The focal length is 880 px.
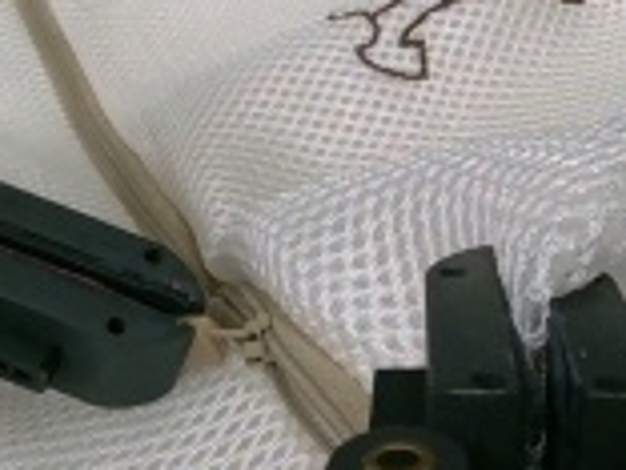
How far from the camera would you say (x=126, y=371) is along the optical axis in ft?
0.478

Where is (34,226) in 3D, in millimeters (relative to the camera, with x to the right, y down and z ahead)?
(-44, -1, 150)

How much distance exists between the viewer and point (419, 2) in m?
0.259

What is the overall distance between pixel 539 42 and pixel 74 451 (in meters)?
0.168

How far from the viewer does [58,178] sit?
27.9cm

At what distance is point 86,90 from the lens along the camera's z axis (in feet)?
0.986

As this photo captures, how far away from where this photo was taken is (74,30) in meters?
0.319

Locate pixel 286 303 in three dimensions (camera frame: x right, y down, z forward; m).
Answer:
(-0.003, 0.011, 0.136)

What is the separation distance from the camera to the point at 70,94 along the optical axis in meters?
0.302

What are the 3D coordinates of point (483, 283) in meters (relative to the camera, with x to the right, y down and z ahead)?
(0.021, 0.006, 0.103)

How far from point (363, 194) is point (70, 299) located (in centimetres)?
5.0

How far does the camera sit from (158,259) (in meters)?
0.150

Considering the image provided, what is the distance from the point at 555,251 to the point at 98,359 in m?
0.077

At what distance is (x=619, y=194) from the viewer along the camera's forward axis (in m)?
0.109

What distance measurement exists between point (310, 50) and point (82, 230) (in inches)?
4.90

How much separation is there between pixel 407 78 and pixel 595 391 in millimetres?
183

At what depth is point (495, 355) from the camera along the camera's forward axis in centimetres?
8.4

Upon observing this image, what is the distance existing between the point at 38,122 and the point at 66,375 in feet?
0.549
